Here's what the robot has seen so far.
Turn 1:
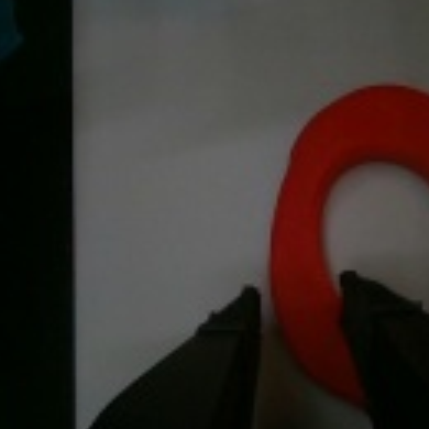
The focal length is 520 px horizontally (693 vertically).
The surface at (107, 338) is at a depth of 17.1 cm.
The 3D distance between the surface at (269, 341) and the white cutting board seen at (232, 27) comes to 8.4 cm.
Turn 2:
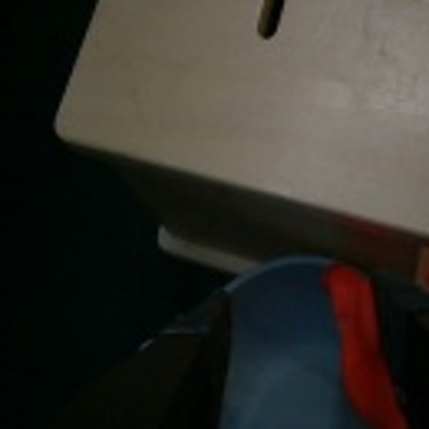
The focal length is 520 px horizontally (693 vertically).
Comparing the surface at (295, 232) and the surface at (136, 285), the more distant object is the surface at (136, 285).
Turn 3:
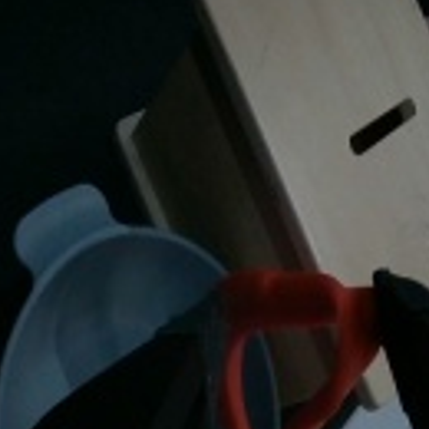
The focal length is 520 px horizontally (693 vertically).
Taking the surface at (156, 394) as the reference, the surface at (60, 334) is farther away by 16.1 cm.
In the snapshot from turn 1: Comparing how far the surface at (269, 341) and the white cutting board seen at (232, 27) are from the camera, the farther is the white cutting board seen at (232, 27).
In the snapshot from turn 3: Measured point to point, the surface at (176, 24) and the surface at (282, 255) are 15.0 cm apart.
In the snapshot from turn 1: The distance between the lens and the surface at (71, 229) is 18.2 cm.
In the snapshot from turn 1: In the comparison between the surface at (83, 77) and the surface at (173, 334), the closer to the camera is the surface at (173, 334).
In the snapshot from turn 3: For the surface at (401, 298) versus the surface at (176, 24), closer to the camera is the surface at (401, 298).
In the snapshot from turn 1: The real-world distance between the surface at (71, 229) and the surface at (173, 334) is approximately 4.6 cm.
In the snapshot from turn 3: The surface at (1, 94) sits 27.0 cm from the camera.
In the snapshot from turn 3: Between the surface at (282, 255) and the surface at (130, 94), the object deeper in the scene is the surface at (130, 94).
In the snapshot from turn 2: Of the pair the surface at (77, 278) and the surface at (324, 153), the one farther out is the surface at (77, 278).
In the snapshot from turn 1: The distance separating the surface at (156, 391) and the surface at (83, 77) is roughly 12.4 cm.
